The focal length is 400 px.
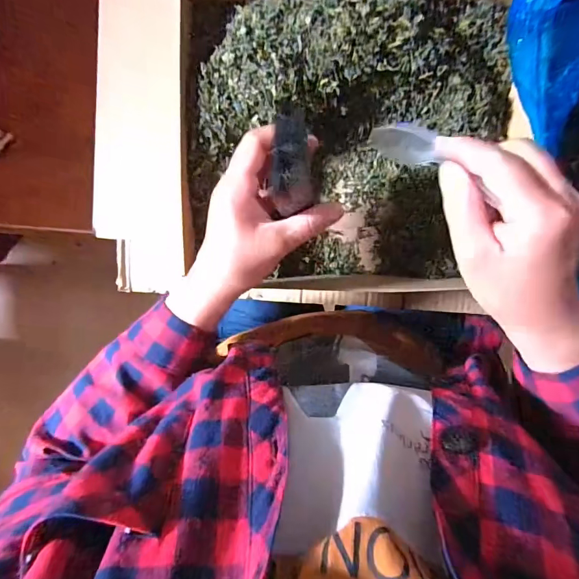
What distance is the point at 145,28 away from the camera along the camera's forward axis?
17.85 inches

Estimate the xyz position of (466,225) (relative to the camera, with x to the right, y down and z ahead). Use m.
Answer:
(0.111, -0.041, 0.254)

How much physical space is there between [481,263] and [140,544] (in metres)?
0.238

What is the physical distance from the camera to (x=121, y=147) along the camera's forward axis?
46.0 cm

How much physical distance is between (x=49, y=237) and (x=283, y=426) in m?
1.221

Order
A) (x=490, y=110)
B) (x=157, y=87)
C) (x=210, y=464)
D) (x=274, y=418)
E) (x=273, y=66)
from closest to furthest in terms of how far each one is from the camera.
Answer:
(x=210, y=464), (x=274, y=418), (x=273, y=66), (x=490, y=110), (x=157, y=87)

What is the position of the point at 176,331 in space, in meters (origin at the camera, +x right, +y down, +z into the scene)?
(-0.089, 0.033, 0.319)

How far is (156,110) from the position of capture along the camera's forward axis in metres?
0.485

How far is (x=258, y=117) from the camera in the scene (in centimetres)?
36.7

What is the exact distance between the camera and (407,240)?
43.5cm

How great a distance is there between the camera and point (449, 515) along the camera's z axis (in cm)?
20.0

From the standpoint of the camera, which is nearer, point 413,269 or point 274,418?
point 274,418

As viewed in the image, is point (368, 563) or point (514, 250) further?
point (514, 250)

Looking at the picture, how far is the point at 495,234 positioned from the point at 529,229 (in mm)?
19

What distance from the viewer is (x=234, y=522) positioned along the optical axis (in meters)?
0.200

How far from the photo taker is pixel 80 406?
0.328m

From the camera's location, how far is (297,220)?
0.305m

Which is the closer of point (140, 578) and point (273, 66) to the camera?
point (140, 578)

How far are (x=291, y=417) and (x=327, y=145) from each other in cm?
29.4

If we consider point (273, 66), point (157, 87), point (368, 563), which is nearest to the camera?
point (368, 563)

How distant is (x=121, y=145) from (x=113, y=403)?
295mm

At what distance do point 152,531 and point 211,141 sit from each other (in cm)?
30.9

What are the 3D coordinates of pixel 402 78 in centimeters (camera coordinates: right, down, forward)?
(10.4, -19.5, 37.0)
